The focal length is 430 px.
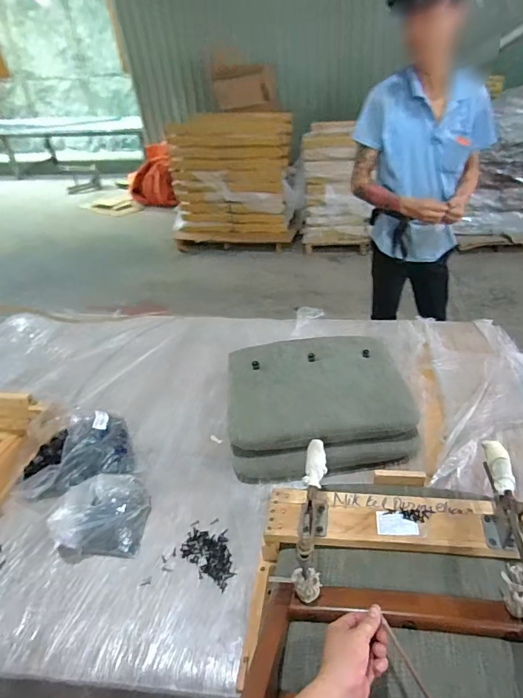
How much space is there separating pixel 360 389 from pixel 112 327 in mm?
999

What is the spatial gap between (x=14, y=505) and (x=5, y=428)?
201mm

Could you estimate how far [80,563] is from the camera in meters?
0.840

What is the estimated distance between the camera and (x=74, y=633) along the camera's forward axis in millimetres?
733

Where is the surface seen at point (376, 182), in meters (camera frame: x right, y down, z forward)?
(0.426, -0.592, 1.627)

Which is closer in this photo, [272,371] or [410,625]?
[410,625]

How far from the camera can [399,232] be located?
1681 mm

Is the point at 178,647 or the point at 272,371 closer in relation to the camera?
the point at 178,647

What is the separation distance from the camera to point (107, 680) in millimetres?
662

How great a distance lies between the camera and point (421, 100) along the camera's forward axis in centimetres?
148.8

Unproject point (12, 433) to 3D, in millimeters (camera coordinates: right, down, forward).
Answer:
(-588, 211, 1085)

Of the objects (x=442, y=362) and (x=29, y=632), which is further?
(x=442, y=362)

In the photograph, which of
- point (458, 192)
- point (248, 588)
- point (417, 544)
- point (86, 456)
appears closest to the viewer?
point (417, 544)

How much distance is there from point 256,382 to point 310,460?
37.2 centimetres

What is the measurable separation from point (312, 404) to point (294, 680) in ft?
1.910

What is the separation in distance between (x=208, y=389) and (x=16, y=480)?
1.666 feet

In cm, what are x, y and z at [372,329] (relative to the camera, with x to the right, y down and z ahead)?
(39.6, -6.2, 151.9)

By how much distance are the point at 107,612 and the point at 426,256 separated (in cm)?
161.1

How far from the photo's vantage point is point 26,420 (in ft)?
3.667

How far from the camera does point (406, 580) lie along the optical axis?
688 millimetres

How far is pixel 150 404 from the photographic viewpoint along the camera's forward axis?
1.267 m

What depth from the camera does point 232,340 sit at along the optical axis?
1439mm

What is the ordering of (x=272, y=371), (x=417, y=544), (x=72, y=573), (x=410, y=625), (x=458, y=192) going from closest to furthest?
(x=410, y=625)
(x=417, y=544)
(x=72, y=573)
(x=272, y=371)
(x=458, y=192)
